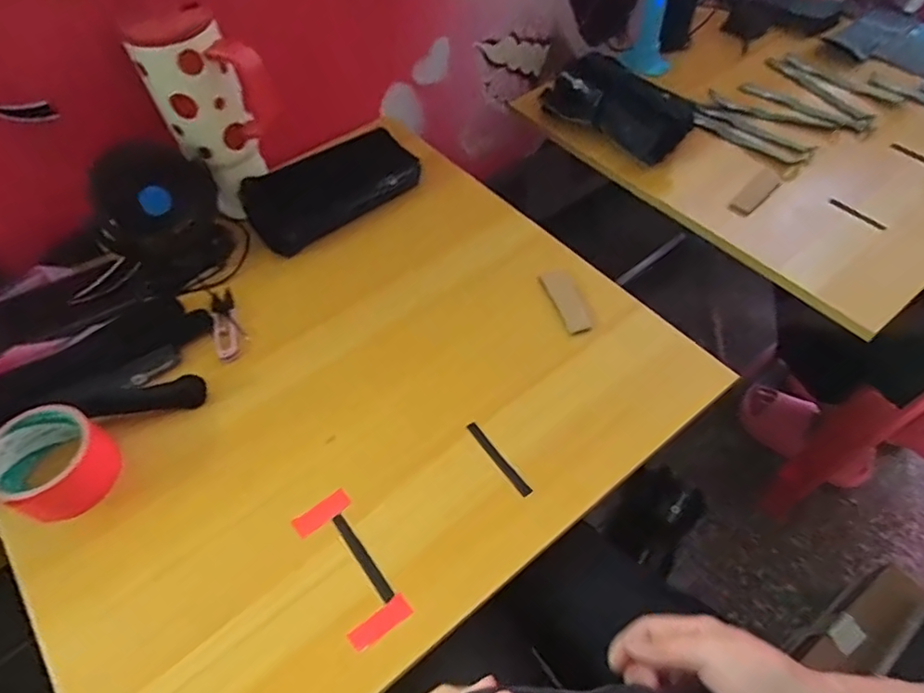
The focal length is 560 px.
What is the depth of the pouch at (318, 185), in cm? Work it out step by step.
Endpoints: (253, 231), (403, 147)
True span ≈ 20.5 cm
Apparent span = sqrt((403 - 253)^2 + (231 - 147)^2) = 172 px
Distance = focal length * true span / apparent span = 560 * 20.5 / 172 = 66.7 cm
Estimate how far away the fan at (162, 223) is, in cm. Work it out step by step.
Endpoints: (161, 142), (161, 284)
True span ≈ 14.8 cm
Apparent span = 284 - 142 = 142 px
Distance = focal length * true span / apparent span = 560 * 14.8 / 142 = 58.4 cm
